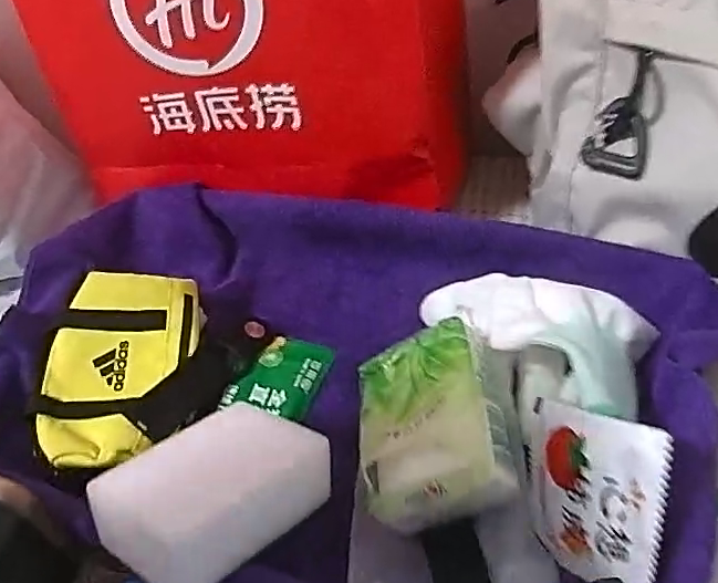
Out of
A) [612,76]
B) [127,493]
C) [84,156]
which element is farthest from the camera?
[84,156]

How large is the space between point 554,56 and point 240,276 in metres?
0.21

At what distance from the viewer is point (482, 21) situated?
0.40 metres

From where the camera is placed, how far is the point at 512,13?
0.39 meters

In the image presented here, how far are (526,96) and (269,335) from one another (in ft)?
0.61

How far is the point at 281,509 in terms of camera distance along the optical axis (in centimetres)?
23.5

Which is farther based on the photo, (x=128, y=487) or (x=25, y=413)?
(x=25, y=413)

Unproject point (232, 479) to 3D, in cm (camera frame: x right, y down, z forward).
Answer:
(-4.4, 6.4, 22.7)

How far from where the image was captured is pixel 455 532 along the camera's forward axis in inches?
9.56

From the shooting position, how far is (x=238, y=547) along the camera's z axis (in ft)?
0.72

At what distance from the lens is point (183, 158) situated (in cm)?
39.0

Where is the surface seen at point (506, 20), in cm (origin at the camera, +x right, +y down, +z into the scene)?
(9.0, -17.2, 39.7)

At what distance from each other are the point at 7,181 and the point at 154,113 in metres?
0.11

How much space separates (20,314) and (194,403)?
11.7 cm

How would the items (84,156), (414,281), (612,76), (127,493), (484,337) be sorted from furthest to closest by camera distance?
(84,156)
(414,281)
(612,76)
(484,337)
(127,493)

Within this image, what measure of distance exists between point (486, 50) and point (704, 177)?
0.577 feet

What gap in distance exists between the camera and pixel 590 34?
31.1 cm

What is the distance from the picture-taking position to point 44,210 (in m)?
0.42

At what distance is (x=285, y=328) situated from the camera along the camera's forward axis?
35.1 centimetres

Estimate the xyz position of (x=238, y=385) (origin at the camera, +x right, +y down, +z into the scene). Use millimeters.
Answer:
(-57, 44, 316)

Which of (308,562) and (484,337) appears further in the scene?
(484,337)

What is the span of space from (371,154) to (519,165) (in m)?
0.14

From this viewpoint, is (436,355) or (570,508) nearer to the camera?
(570,508)
